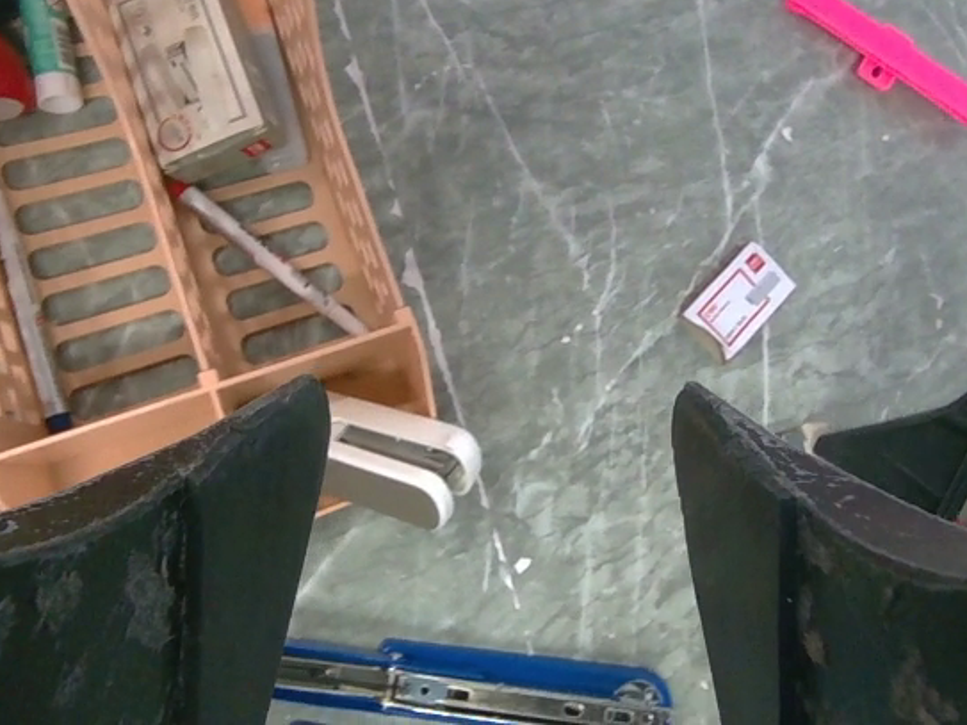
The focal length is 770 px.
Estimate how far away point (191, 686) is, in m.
0.088
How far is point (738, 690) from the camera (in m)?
0.103
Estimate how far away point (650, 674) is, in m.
0.398
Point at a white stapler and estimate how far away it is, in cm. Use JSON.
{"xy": [403, 458], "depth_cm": 32.4}
